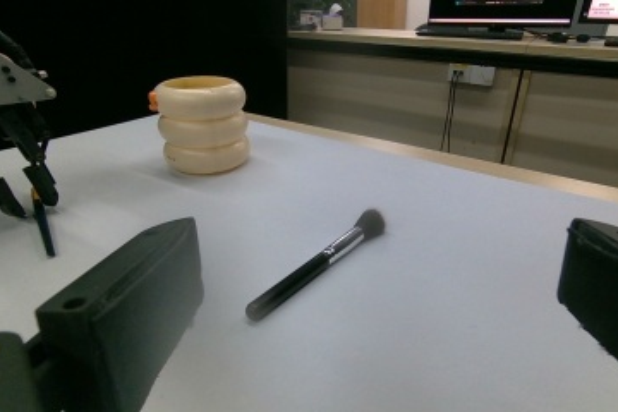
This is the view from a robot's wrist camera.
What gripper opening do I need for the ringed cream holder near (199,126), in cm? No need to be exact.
10cm.
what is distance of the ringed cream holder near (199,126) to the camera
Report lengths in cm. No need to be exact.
41cm.
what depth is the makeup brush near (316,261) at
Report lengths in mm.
279mm.
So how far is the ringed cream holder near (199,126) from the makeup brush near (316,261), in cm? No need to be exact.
23cm.
